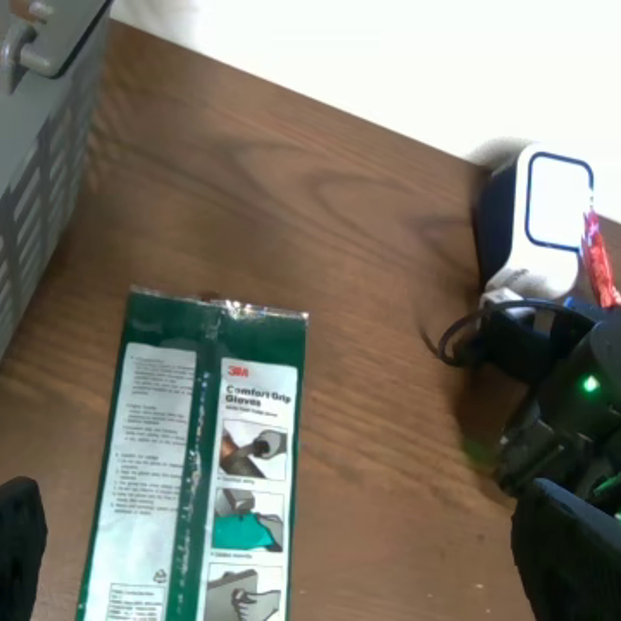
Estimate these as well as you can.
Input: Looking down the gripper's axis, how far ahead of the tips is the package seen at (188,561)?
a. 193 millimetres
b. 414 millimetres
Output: a
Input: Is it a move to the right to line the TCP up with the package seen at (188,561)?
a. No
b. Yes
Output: a
